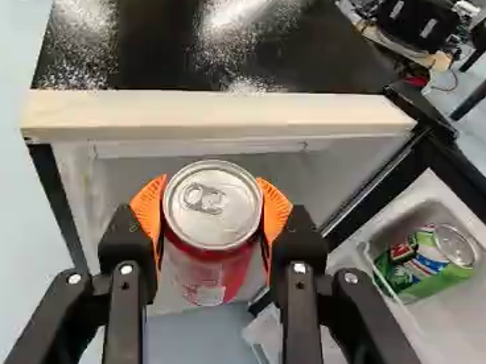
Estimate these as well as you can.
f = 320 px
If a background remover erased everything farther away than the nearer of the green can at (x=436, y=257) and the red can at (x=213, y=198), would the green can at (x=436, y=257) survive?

no

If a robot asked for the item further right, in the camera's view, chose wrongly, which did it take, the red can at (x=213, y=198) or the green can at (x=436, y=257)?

the red can

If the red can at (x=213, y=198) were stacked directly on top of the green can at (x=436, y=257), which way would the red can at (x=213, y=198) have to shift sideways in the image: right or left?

right

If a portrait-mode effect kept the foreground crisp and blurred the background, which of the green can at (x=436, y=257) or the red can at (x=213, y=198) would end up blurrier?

the green can

